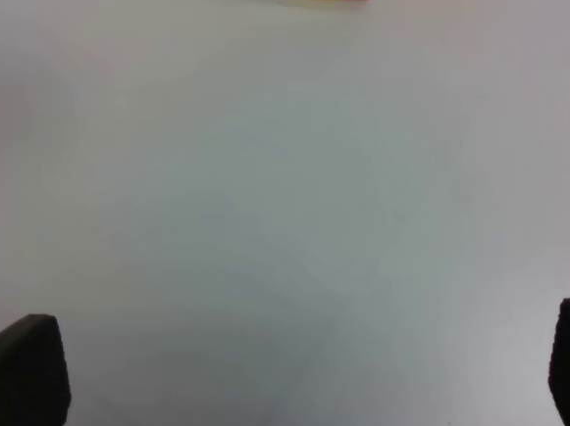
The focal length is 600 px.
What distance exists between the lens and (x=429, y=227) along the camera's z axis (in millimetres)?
370

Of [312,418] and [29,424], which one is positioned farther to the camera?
[312,418]

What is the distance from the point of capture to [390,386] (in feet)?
1.204

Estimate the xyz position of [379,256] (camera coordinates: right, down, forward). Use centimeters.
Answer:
(5.8, 2.7, 36.7)

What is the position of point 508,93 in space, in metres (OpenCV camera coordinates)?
(0.139, -0.075, 0.374)

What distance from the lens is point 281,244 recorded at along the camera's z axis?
0.363 meters

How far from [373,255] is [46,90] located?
21.8cm

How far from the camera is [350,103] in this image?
36.8 centimetres

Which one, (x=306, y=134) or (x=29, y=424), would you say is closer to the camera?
(x=29, y=424)

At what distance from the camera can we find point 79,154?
356 millimetres

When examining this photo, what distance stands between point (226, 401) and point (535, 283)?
20.3cm

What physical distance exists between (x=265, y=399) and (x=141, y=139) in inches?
6.79

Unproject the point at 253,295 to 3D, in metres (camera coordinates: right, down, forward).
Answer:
(-0.019, 0.050, 0.362)

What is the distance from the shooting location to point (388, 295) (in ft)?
1.205

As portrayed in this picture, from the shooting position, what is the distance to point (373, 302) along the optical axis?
14.43 inches

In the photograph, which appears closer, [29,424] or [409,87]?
[29,424]

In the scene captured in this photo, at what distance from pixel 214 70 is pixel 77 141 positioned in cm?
9.1

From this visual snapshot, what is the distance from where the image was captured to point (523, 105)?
1.228 ft

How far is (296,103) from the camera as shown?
36.6cm

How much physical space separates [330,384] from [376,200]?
11.6 cm

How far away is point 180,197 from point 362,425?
0.581 feet
